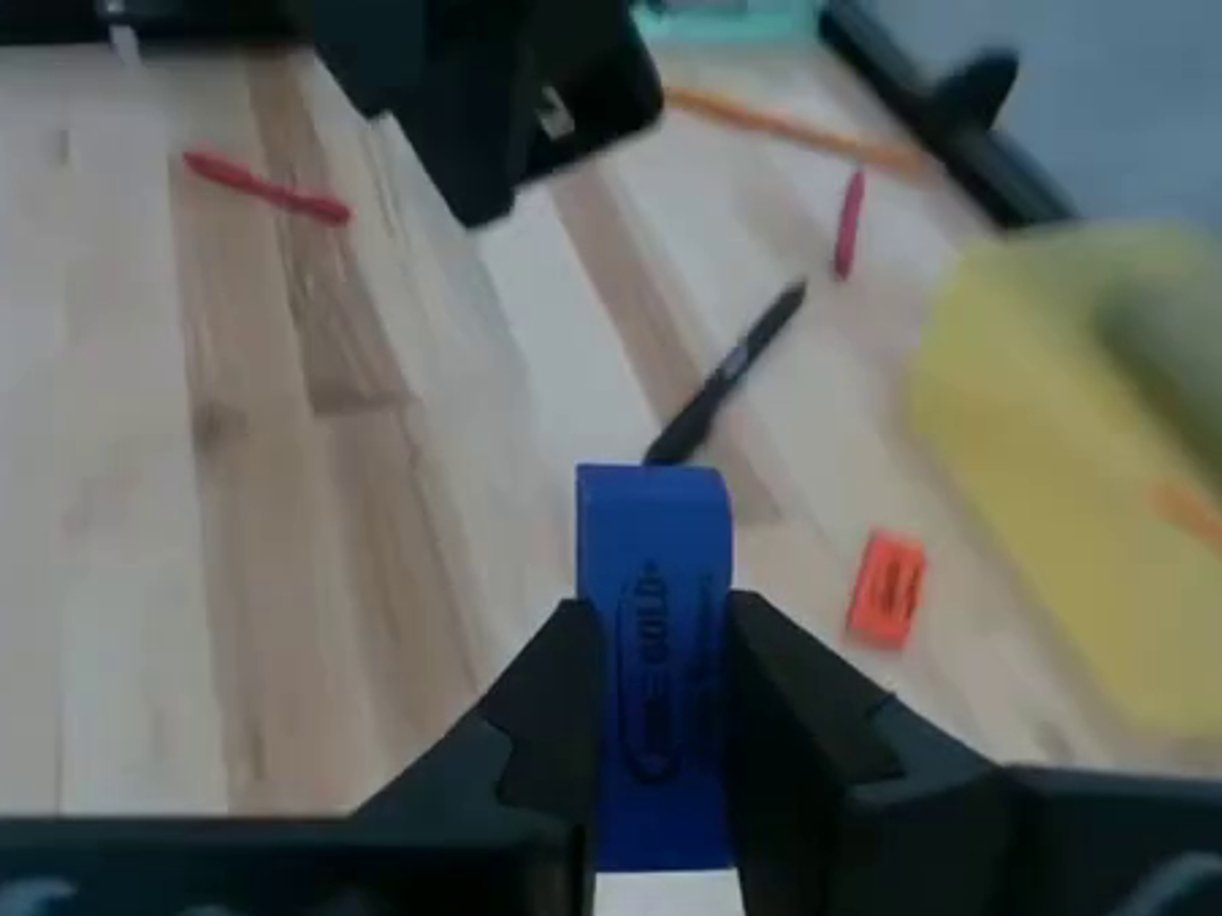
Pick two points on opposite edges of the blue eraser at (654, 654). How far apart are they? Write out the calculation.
Actual span: about 5.0 cm
Opposite edges: (653, 466), (656, 867)
Span in pixels = sqrt((656 - 653)^2 + (867 - 466)^2) = 401 px
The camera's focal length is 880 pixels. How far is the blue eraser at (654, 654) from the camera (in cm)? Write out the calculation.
Distance = focal length * actual span / span in pixels = 880 * 5.0 / 401 = 11.0 cm
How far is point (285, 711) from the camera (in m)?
0.269
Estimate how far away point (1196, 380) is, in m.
0.368
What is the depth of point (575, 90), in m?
0.252
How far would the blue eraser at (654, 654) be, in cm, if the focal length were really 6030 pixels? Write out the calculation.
Distance = focal length * actual span / span in pixels = 6030 * 5.0 / 401 = 75.2 cm
